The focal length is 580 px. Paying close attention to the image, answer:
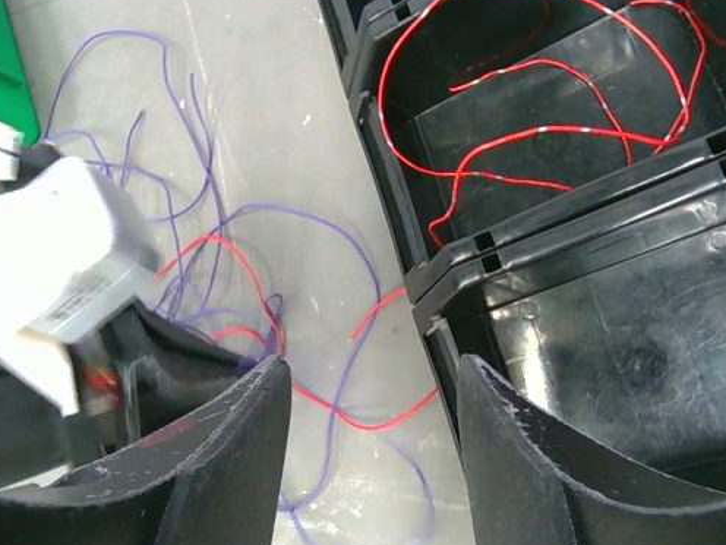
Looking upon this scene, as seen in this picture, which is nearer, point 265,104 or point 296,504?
point 296,504

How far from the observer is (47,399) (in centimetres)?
21.1

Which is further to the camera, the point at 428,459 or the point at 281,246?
the point at 281,246

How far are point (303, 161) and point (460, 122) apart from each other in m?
0.11

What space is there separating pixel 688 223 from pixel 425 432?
0.17 m

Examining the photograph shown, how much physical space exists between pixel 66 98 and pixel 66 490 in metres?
0.51

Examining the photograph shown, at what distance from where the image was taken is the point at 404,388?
321 mm

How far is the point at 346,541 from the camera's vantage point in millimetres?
326

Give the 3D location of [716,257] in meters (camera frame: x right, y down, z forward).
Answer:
(0.162, -0.007, 0.254)

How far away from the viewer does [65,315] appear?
0.598ft

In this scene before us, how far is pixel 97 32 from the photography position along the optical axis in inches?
19.11

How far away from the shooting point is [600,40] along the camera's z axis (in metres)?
0.29

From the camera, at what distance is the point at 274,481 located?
0.12 metres

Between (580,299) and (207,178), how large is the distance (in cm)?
26.5

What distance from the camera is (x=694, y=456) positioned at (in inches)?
9.77

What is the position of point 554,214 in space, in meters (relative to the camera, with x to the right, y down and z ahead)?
(0.073, -0.022, 0.217)

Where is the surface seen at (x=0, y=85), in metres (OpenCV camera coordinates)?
(-0.296, -0.153, 0.482)

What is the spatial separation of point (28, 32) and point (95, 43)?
9.5 centimetres

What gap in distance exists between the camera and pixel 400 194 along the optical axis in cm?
29.0

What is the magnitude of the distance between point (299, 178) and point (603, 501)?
332 mm

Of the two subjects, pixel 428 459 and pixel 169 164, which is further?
pixel 169 164

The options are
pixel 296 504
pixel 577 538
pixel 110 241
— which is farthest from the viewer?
pixel 296 504

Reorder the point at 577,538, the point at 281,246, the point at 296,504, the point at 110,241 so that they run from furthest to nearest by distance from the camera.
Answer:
the point at 281,246, the point at 296,504, the point at 110,241, the point at 577,538
